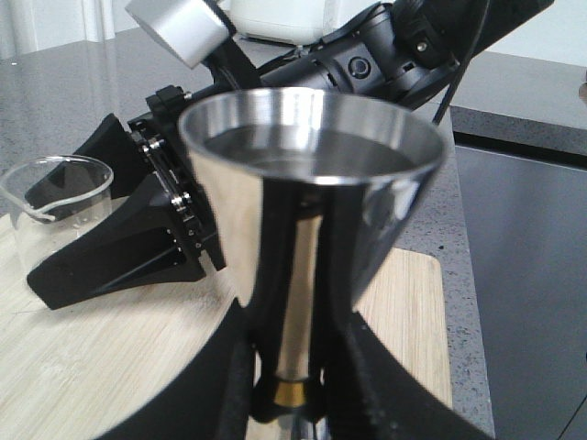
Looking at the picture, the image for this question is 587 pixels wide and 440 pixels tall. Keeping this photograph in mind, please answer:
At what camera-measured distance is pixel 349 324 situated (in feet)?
0.301

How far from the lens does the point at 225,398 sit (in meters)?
0.070

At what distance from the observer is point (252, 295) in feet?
0.271

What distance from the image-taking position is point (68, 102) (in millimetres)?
531

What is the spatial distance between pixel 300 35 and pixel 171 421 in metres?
0.919

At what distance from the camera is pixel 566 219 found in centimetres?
69.7

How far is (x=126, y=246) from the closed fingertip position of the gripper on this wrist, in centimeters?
12.8

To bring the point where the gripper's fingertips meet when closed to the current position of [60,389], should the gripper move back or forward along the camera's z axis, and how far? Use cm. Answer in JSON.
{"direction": "forward", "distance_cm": 7.5}

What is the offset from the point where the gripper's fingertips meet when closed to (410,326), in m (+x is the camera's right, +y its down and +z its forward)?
(0.063, 0.035, 0.129)

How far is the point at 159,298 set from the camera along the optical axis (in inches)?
9.54

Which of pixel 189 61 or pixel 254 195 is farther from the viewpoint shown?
pixel 189 61

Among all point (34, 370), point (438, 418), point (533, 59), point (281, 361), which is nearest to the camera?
point (438, 418)

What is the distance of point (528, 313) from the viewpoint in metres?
0.781

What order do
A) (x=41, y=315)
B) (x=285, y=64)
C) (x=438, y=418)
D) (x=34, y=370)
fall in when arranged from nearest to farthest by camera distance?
1. (x=438, y=418)
2. (x=34, y=370)
3. (x=41, y=315)
4. (x=285, y=64)

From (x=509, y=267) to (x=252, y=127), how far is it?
76.3cm

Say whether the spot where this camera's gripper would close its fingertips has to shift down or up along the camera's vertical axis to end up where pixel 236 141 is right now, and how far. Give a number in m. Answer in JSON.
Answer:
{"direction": "up", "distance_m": 0.046}

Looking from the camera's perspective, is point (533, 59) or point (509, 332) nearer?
point (509, 332)

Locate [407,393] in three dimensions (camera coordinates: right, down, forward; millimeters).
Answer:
(18, 31, 73)

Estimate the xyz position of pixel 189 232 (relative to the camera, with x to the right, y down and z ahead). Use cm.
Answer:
(-4.9, 1.4, 21.1)

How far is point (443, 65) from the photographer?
0.871 ft

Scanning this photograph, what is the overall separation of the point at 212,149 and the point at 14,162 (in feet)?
1.242

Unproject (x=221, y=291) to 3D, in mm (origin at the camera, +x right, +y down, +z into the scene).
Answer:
(-40, 50, 252)

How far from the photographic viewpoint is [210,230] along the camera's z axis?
0.674ft

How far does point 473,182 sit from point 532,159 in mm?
88

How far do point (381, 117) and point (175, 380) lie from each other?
2.61 inches

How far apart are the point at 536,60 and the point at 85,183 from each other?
117.7cm

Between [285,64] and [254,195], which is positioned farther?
[285,64]
